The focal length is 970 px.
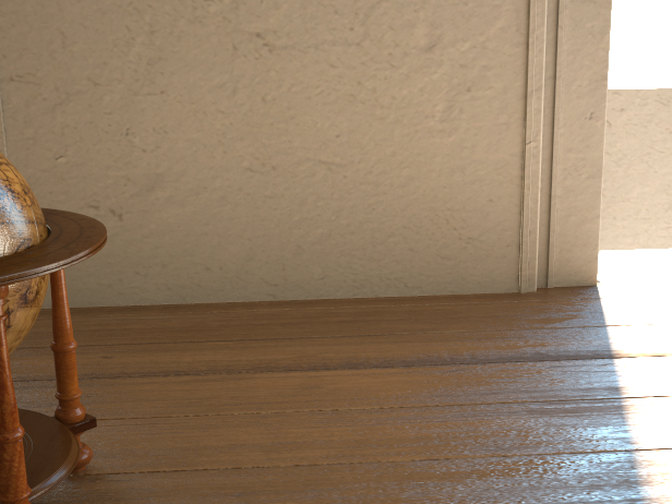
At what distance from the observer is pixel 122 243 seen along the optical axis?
5.70 metres

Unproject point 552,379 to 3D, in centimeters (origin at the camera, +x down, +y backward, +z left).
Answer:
(59, -449, -101)

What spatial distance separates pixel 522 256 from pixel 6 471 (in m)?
3.76

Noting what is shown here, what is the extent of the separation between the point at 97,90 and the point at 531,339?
277 centimetres

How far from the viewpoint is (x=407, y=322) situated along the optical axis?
17.6 feet

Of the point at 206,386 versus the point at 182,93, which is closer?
the point at 206,386

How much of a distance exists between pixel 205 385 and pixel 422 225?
1.89m

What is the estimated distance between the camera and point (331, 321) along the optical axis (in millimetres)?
5412

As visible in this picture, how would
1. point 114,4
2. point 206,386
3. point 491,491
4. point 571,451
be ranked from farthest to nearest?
point 114,4 → point 206,386 → point 571,451 → point 491,491

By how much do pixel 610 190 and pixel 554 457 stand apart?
3563 millimetres

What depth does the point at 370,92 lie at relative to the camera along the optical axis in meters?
5.59

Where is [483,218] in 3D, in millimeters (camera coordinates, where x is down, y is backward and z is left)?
(-199, -5800, -886)

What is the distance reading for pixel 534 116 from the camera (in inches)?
223

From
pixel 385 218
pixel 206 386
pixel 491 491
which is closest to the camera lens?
pixel 491 491

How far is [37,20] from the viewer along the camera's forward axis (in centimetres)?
538

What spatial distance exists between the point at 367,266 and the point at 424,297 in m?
0.40

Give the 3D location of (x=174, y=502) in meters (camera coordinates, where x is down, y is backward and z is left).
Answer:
(0.88, -3.39, 0.57)

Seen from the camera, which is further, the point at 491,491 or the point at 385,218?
the point at 385,218

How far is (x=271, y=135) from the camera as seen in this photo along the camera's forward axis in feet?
18.4

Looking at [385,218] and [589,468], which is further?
[385,218]

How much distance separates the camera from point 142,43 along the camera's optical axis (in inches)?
214

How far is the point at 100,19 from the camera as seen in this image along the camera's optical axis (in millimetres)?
5400

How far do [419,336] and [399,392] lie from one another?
0.80m
